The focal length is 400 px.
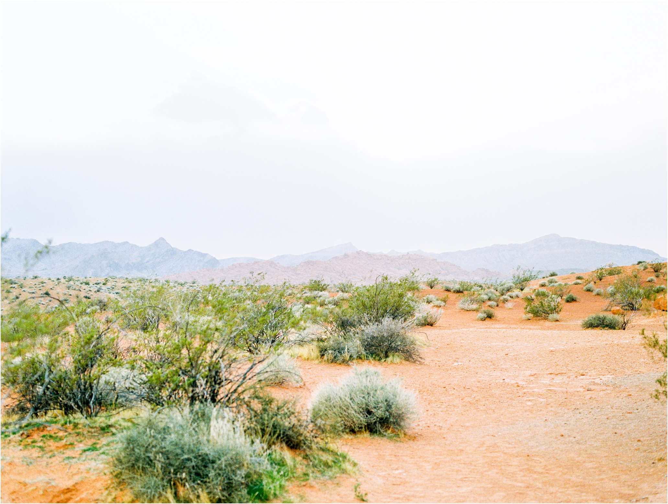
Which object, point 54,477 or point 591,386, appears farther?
point 591,386

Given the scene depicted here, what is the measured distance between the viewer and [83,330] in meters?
7.28

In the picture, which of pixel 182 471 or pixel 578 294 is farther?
pixel 578 294

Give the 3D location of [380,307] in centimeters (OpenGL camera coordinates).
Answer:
(175, -210, -1511)

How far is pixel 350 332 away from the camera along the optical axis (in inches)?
560

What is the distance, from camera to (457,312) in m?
27.8

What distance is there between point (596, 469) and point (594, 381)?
539cm

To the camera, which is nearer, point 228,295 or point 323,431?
point 323,431

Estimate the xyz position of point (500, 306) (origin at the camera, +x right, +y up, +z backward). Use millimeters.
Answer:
(12634, -4150, -30344)

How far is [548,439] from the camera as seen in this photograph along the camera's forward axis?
6.54 metres

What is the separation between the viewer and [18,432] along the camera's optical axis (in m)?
5.45

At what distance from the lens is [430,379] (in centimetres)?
1091

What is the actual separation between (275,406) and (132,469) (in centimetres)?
203

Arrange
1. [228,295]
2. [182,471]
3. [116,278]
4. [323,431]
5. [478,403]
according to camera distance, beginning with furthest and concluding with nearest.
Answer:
1. [116,278]
2. [228,295]
3. [478,403]
4. [323,431]
5. [182,471]

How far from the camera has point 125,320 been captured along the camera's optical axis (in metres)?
11.1

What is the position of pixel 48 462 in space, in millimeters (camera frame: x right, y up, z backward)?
(-3383, -2498, -4730)

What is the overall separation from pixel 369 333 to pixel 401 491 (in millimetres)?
8447

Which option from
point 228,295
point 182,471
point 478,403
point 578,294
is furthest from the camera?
point 578,294

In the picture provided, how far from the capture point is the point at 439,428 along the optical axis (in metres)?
7.38

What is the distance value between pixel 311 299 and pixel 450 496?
1957cm

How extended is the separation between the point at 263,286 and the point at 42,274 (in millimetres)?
76016

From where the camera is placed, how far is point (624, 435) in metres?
6.31

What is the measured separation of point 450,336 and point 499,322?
671cm
